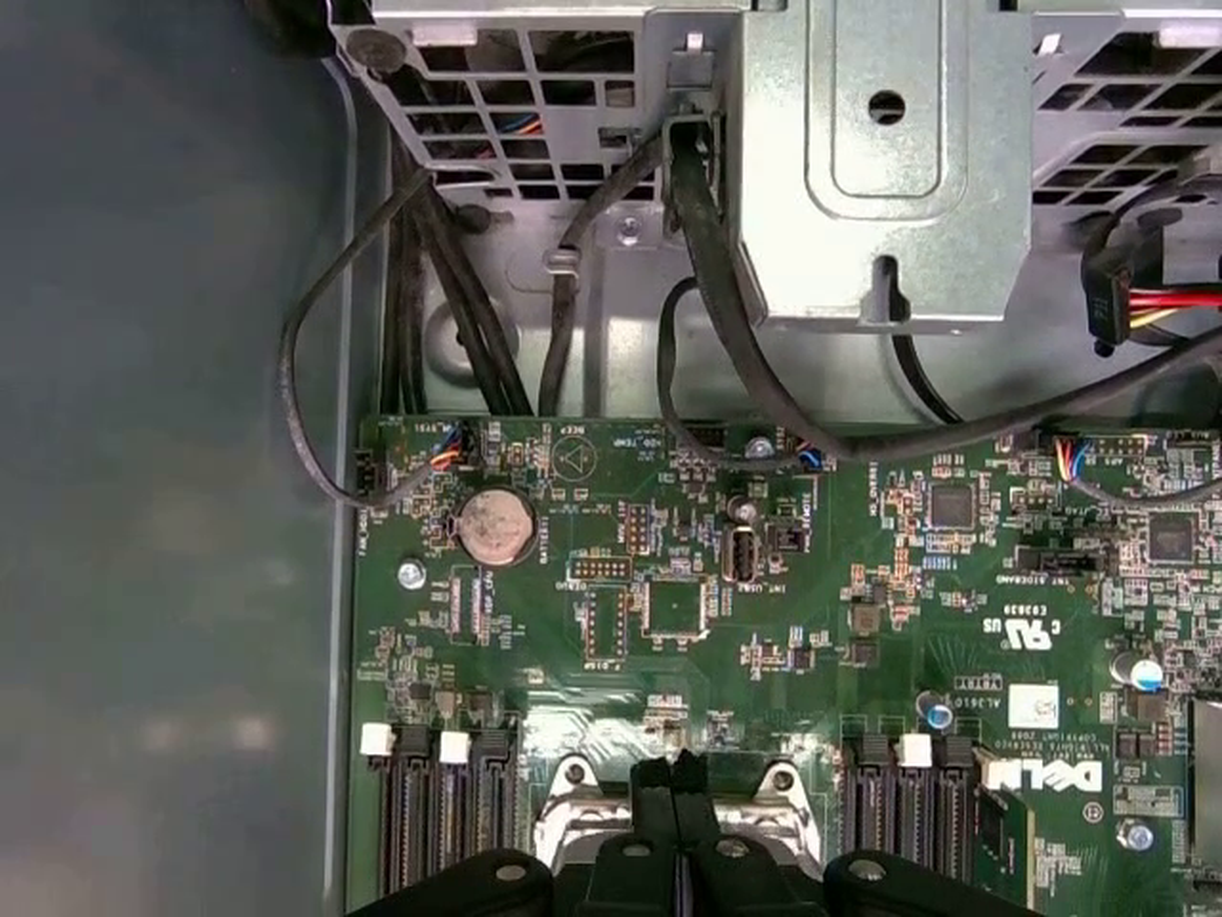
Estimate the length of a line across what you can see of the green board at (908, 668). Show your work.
True size ~ 23.0 cm
Endpoints: (354, 661), (1210, 673)
Size in the image = sqrt((1210 - 354)**2 + (673 - 661)**2) = 856 px
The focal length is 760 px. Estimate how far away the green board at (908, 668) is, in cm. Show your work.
Depth = focal length * true size / size in the image = 760 * 23.0 / 856 = 20.4 cm
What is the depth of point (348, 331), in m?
0.20
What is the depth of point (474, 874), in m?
0.11
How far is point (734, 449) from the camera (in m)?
0.21
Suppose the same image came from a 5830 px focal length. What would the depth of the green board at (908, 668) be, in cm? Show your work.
Depth = focal length * true size / size in the image = 5830 * 23.0 / 856 = 156.6 cm
